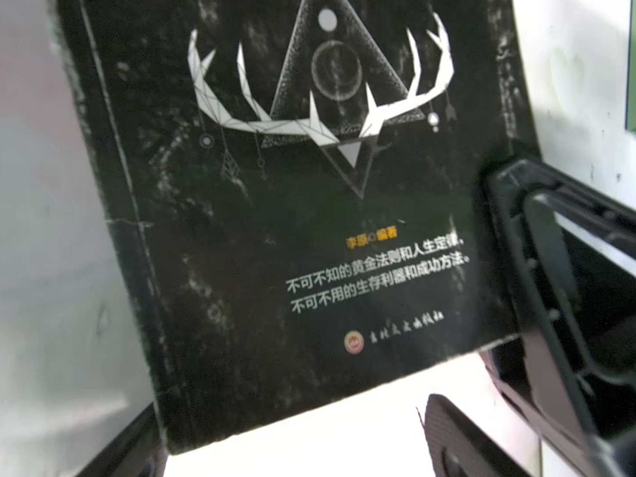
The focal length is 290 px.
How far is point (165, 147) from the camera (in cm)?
8.0
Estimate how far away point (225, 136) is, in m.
0.084
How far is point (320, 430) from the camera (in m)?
0.119
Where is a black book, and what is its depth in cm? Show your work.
Pixel: (301, 96)
Edges: (104, 204), (525, 92)
Span in pixels = √((525 - 104)² + (204 - 92)²) = 436 px
Actual span ≈ 14.5 cm
Depth = focal length × actual span / span in pixels = 290 × 14.5 / 436 = 9.6 cm
